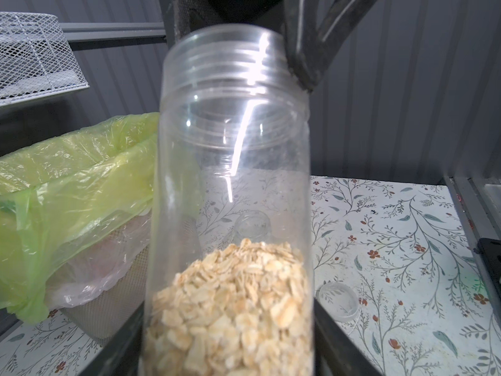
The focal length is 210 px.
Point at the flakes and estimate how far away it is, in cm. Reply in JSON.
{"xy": [230, 309], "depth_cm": 5.9}
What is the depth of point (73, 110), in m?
0.49
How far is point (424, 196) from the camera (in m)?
0.48
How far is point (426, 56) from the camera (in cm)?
43.5
